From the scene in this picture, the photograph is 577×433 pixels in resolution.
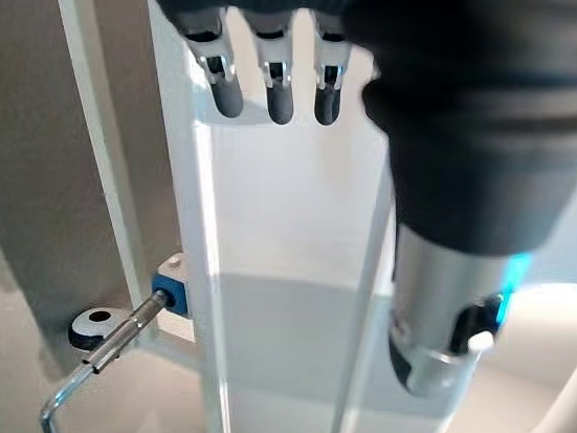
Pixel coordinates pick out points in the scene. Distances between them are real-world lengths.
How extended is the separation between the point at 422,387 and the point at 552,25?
0.087 meters

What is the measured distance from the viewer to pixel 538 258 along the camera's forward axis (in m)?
0.172

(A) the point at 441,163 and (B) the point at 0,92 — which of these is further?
(B) the point at 0,92

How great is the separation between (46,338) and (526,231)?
0.750 meters

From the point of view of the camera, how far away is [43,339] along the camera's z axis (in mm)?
602

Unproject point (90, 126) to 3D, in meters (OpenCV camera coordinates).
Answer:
(-0.242, -0.110, 0.429)

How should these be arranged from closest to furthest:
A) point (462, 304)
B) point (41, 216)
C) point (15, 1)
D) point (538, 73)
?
point (538, 73)
point (462, 304)
point (15, 1)
point (41, 216)

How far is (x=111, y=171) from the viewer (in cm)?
44.9

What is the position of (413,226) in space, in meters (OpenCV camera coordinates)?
(0.027, 0.002, 0.069)

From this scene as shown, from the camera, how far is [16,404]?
0.595m

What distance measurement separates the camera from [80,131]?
555 millimetres

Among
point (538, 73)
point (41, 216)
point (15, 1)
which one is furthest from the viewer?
point (41, 216)

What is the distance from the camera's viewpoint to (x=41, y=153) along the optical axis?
0.519 meters

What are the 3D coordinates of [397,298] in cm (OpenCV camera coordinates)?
(2.9, 2.1, 8.4)

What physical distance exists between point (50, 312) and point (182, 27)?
0.658m

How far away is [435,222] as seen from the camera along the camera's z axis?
0.065 metres

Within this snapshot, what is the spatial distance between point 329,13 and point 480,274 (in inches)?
2.37

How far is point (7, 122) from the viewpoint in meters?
0.474

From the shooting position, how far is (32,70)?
1.573 feet

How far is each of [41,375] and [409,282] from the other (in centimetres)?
76.9

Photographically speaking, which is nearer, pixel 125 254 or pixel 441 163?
pixel 441 163

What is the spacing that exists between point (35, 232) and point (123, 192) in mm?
192

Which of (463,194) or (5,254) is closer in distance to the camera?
(463,194)
